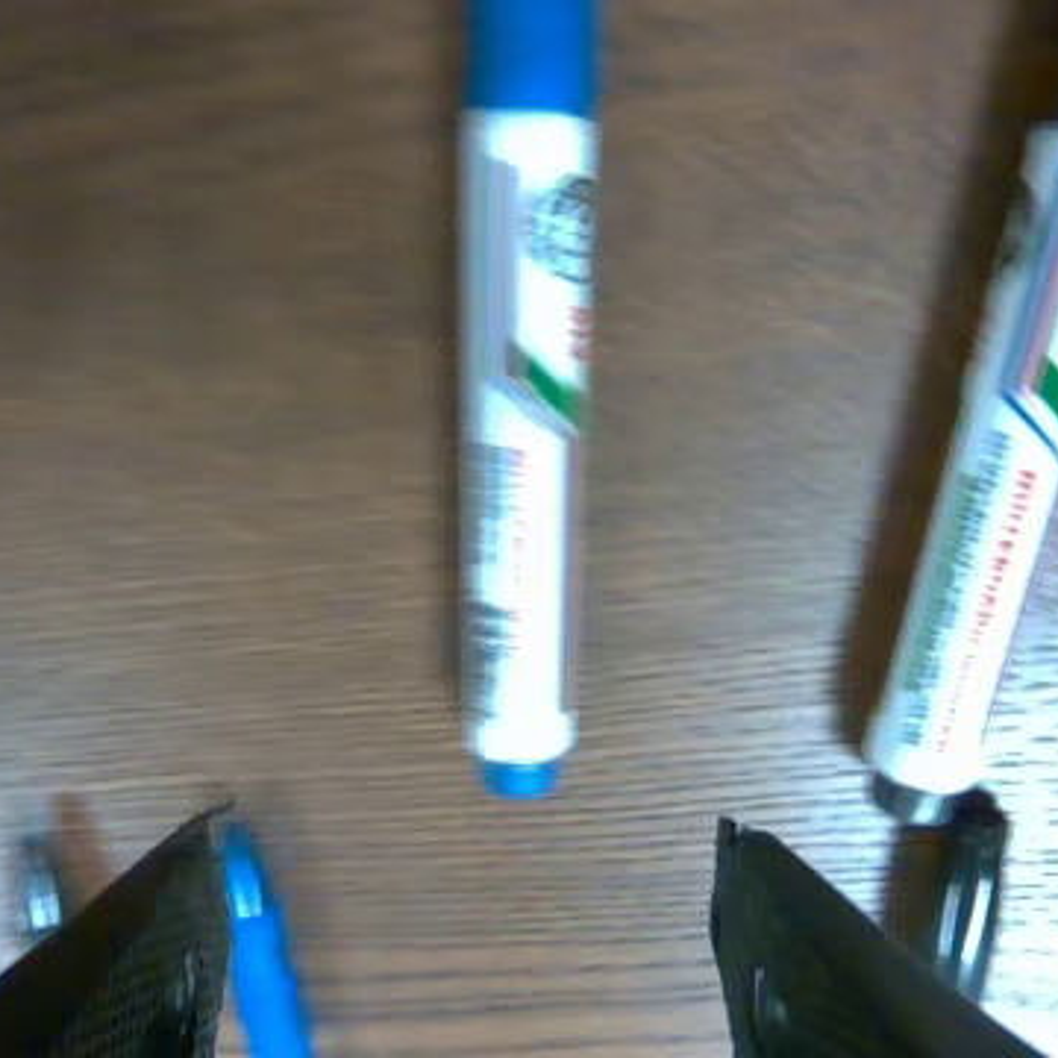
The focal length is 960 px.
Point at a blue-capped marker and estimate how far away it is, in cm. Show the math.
Position in the image: (527, 130)
Endpoints: (462, 399), (586, 399)
Span in pixels = 586 - 462 = 124 px
Actual span ~ 1.7 cm
Depth = focal length * actual span / span in pixels = 960 * 1.7 / 124 = 13.2 cm
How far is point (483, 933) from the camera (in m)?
0.181
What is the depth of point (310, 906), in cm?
18.3
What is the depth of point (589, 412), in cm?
14.7
